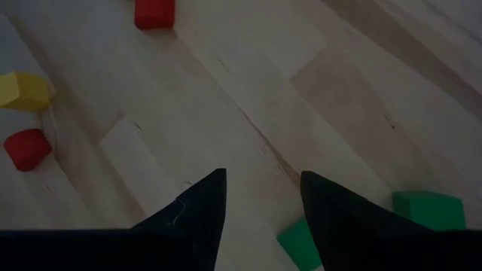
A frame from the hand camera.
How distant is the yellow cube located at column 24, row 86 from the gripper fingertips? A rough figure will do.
11 in.

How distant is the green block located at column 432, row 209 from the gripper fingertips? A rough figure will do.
5 in.

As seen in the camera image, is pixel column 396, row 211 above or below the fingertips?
Below.

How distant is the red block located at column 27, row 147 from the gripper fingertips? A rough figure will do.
11 in.

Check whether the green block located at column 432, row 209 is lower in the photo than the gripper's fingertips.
Yes.

